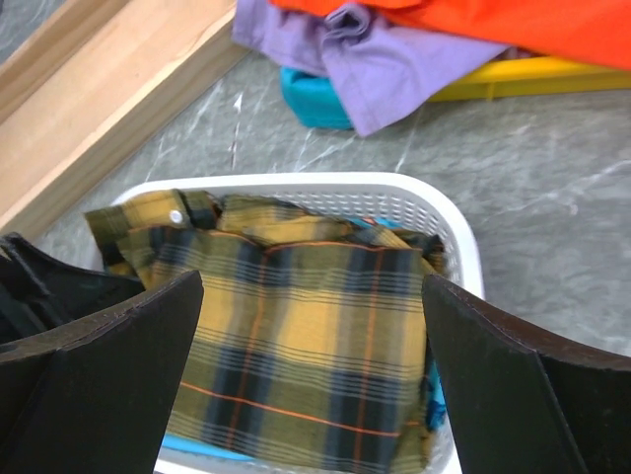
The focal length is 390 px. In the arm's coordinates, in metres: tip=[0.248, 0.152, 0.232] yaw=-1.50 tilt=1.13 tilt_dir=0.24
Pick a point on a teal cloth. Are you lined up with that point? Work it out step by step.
Teal cloth: at (310, 96)
Where the gripper would land if lowered vertically: (385, 302)
Error right in the image ≈ -0.067 m
Error up in the image ≈ 0.190 m
Image right, in the arm's axes = (cos(yaw), sin(yaw)) = (cos(-1.50), sin(-1.50)) = (0.071, -0.997)
Image up, in the arm's axes = (-sin(yaw), cos(yaw)) = (0.997, 0.071)
Move = error right × image right + error up × image up = -0.067 × (0.071, -0.997) + 0.190 × (0.997, 0.071) = (0.185, 0.080) m
New position = tip + move = (0.248, 0.152) + (0.185, 0.080) = (0.433, 0.232) m
Distance to move = √(0.185² + 0.080²) = 0.202 m
Lined up (within 0.02 m)? 0.202 ≥ 0.02, so no
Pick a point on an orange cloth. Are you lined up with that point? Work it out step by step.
Orange cloth: at (579, 30)
Where the gripper would land if lowered vertically: (385, 302)
Error right in the image ≈ 0.147 m
Error up in the image ≈ 0.190 m
Image right, in the arm's axes = (cos(yaw), sin(yaw)) = (cos(-1.50), sin(-1.50)) = (0.071, -0.997)
Image up, in the arm's axes = (-sin(yaw), cos(yaw)) = (0.997, 0.071)
Move = error right × image right + error up × image up = 0.147 × (0.071, -0.997) + 0.190 × (0.997, 0.071) = (0.200, -0.133) m
New position = tip + move = (0.248, 0.152) + (0.200, -0.133) = (0.448, 0.019) m
Distance to move = √(0.200² + (-0.133)²) = 0.240 m
Lined up (within 0.02 m)? 0.240 ≥ 0.02, so no
